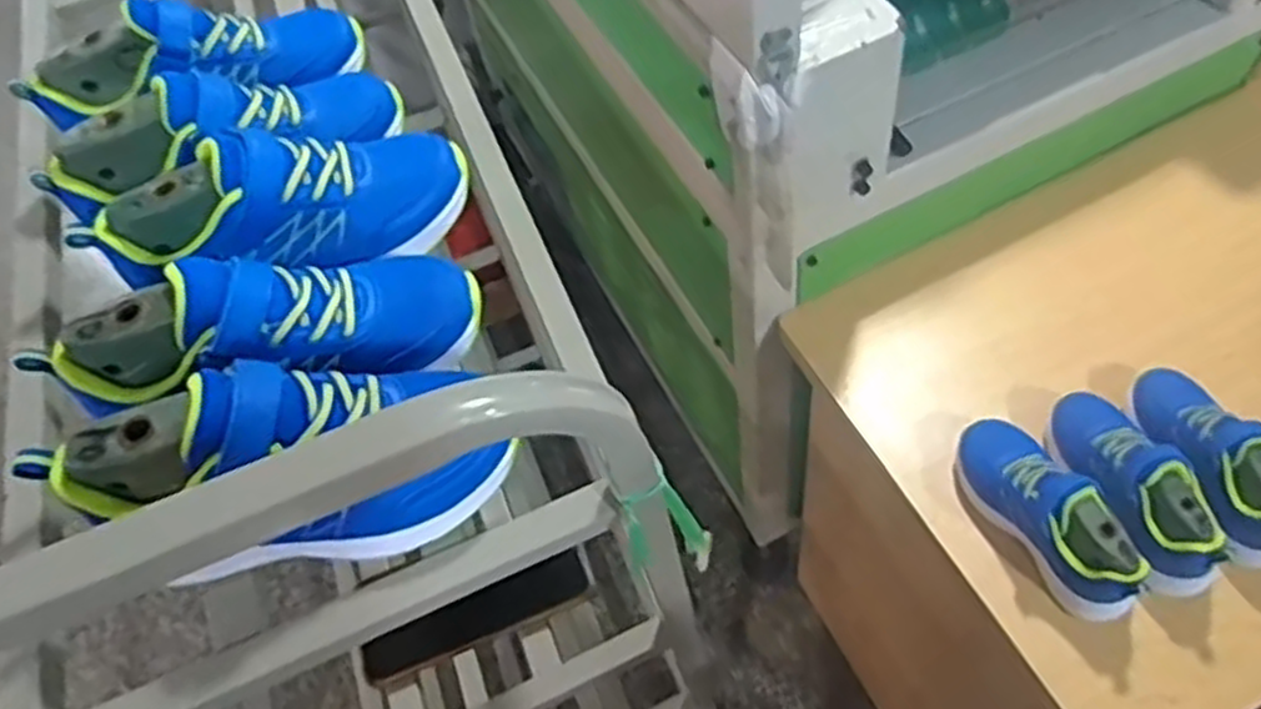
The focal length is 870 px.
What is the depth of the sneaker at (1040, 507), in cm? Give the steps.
Edges: (971, 424), (1132, 608)
Physical span across the line of sight ≈ 19.3 cm
Span in the image = √((1132 - 971)² + (608 - 424)²) = 244 px
Depth = focal length · physical span / span in the image = 870 · 19.3 / 244 = 68.8 cm
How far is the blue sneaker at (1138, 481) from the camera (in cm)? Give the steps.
Edges: (1070, 393), (1213, 580)
Physical span across the line of sight ≈ 18.9 cm
Span in the image = √((1213 - 1070)² + (580 - 393)²) = 235 px
Depth = focal length · physical span / span in the image = 870 · 18.9 / 235 = 70.0 cm
